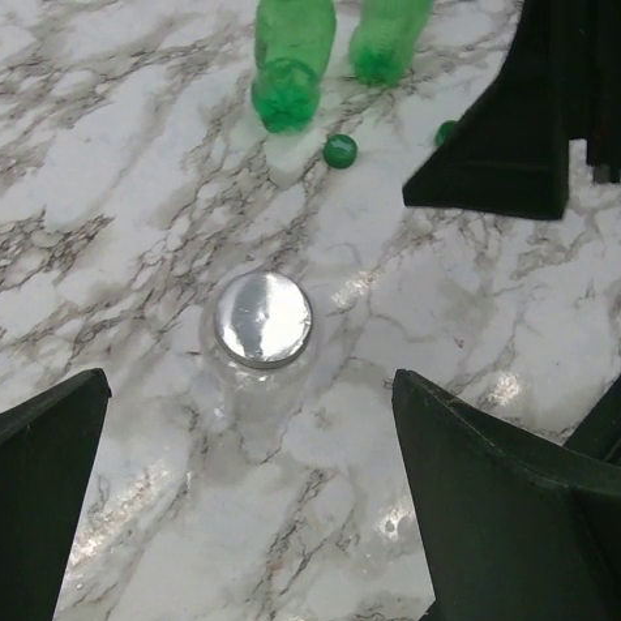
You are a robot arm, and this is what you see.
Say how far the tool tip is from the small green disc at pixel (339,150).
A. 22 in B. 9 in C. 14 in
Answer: C
